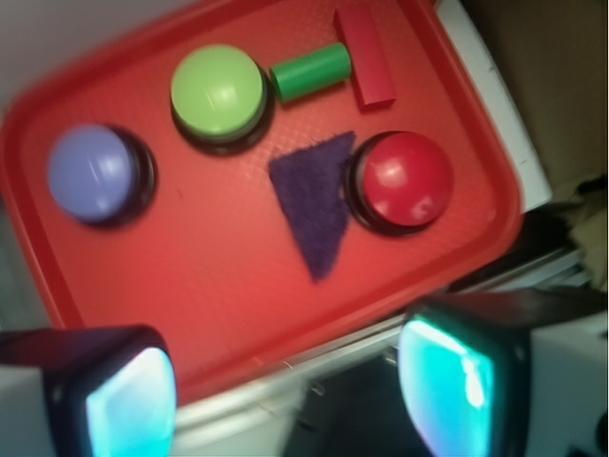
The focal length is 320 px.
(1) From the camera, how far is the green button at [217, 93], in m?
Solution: Approx. 0.238 m
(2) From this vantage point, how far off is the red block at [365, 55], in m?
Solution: Approx. 0.258 m
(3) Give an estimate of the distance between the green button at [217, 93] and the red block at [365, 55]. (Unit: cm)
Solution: Approx. 12.9 cm
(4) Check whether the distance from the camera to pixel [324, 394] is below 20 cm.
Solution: No
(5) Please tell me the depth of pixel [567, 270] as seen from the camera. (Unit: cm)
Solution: Approx. 26.4 cm
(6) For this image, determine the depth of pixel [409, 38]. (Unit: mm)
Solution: Approx. 277 mm
